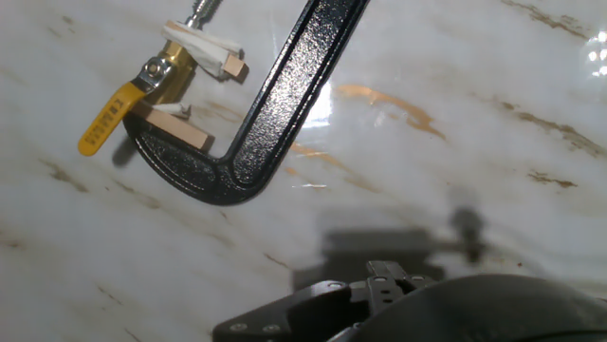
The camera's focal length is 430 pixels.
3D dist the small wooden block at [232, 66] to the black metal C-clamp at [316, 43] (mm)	78
